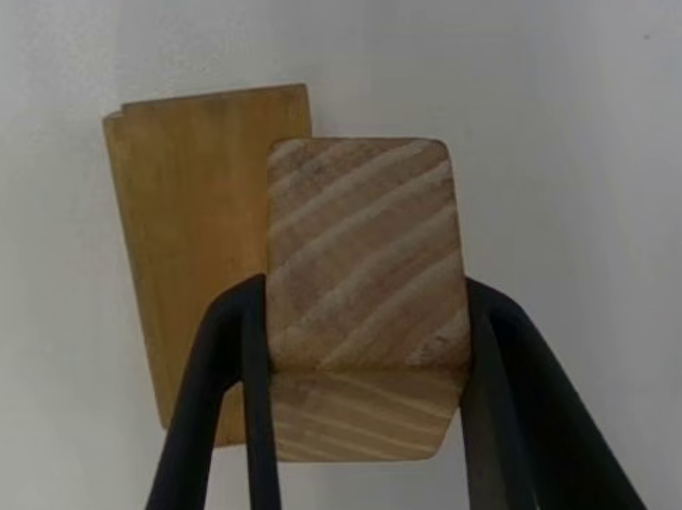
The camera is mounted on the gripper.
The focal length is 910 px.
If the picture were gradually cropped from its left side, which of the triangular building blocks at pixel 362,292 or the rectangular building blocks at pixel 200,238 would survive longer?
the triangular building blocks
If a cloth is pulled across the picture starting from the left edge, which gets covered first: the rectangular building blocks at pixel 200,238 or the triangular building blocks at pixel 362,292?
the rectangular building blocks
